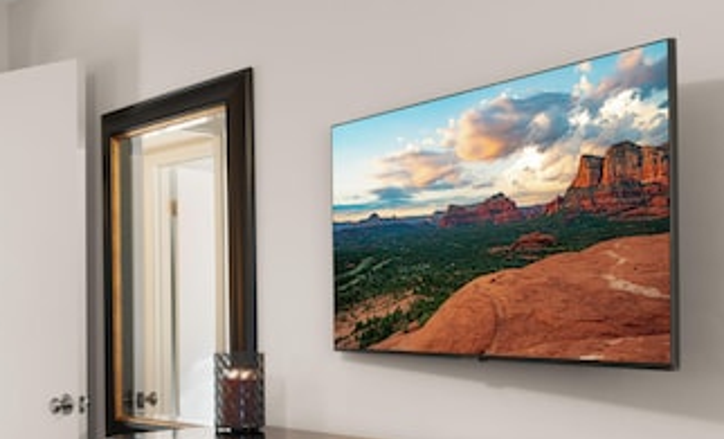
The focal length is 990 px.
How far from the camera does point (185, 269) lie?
3197 mm

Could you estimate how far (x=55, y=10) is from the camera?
12.6ft

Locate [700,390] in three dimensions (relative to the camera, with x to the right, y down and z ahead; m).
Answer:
(0.64, 0.33, 1.92)

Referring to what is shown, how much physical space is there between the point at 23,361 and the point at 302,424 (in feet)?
4.14

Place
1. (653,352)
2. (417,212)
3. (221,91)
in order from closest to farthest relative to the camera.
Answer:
(653,352)
(417,212)
(221,91)

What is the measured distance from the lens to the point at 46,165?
3.47 m

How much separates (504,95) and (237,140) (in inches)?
40.9

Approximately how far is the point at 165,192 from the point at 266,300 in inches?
26.3

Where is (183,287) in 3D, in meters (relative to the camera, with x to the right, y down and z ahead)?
(-0.59, 0.22, 3.21)

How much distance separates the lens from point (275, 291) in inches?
112

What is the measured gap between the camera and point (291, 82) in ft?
9.31

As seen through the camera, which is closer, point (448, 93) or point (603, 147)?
point (603, 147)

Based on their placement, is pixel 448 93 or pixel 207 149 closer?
pixel 448 93

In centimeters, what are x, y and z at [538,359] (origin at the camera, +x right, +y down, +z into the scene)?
(37, 29, 208)

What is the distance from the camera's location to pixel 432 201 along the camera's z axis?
234 centimetres

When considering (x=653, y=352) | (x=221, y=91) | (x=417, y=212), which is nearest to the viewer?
(x=653, y=352)

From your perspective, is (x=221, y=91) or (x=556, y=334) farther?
(x=221, y=91)

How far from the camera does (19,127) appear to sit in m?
3.54

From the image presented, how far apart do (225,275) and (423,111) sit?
37.5 inches

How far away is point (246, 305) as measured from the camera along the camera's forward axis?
2900mm

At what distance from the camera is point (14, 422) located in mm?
3423

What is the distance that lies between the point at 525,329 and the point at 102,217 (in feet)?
6.39

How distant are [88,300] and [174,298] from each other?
54cm
